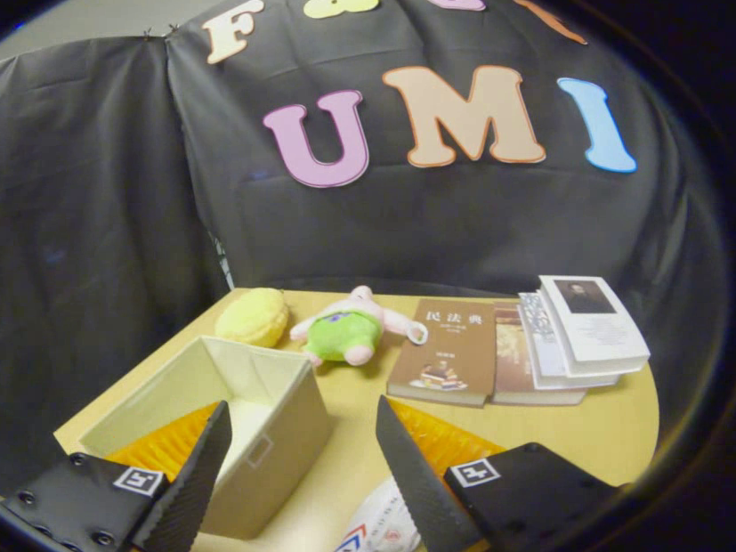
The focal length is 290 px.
Question: In terms of distance to the camera, which is greater: point x=108, y=383 or point x=335, y=476?
Answer: Point x=108, y=383.

Question: Say whether point x=374, y=370 is located less than 30 cm from the camera that shot this.
Answer: No.

Question: How much distance separates the camera from point x=58, y=276? A rough figure will do.
Answer: ~46 cm.

Question: Please tell me whether point x=340, y=504 or point x=74, y=299 is farther from the camera.
Answer: Point x=74, y=299.

Question: In this picture, how far from the camera is point x=346, y=142? A rough figure will do.
Answer: ~73 cm.

